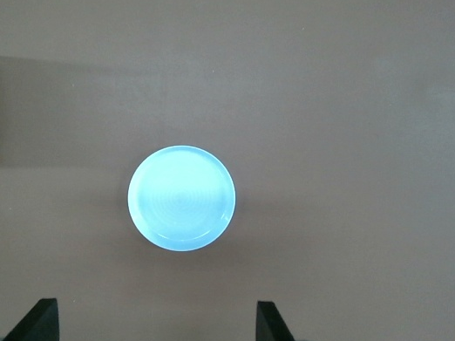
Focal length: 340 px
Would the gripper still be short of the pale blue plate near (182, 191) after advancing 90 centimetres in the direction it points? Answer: no
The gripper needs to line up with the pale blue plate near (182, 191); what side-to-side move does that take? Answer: right 1.3 centimetres
